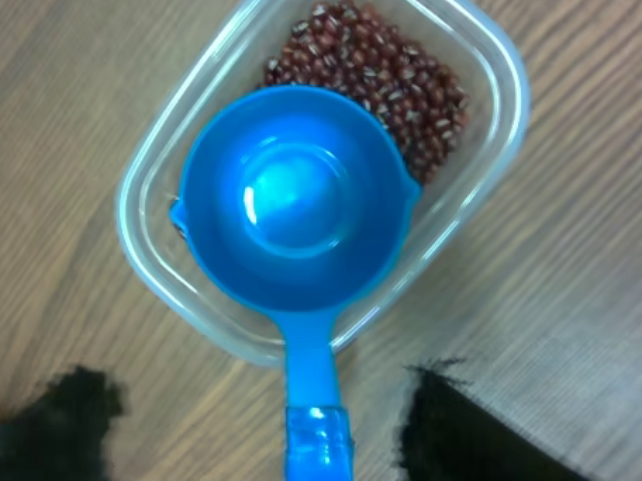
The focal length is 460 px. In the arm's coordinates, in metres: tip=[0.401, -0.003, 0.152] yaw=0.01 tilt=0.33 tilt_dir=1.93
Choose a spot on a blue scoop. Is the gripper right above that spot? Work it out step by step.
Blue scoop: at (290, 213)
Spot straight below the gripper: (289, 287)
Error right in the picture ≈ -0.001 m
Error up in the picture ≈ 0.028 m
Picture right, in the arm's axes = (cos(yaw), sin(yaw)) = (cos(0.01), sin(0.01)) = (1.000, 0.010)
Picture up, in the arm's axes = (-sin(yaw), cos(yaw)) = (-0.010, 1.000)
Move = error right · picture right + error up · picture up = -0.001 · (1.000, 0.010) + 0.028 · (-0.010, 1.000) = (-0.001, 0.028) m
Goal = tip + move = (0.401, -0.003) + (-0.001, 0.028) = (0.400, 0.025) m
Length of the move = √((-0.001)² + 0.028²) = 0.028 m
Lined up (within 0.02 m)? 0.028 ≥ 0.02, so no
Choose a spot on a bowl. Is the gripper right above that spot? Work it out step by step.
Bowl: at (434, 14)
Spot straight below the gripper: (289, 287)
Error right in the picture ≈ 0.052 m
Error up in the picture ≈ 0.103 m
Picture right, in the arm's axes = (cos(yaw), sin(yaw)) = (cos(0.01), sin(0.01)) = (1.000, 0.010)
Picture up, in the arm's axes = (-sin(yaw), cos(yaw)) = (-0.010, 1.000)
Move = error right · picture right + error up · picture up = 0.052 · (1.000, 0.010) + 0.103 · (-0.010, 1.000) = (0.051, 0.104) m
Goal = tip + move = (0.401, -0.003) + (0.051, 0.104) = (0.452, 0.101) m
Length of the move = √(0.051² + 0.104²) = 0.116 m
Lined up (within 0.02 m)? 0.116 ≥ 0.02, so no
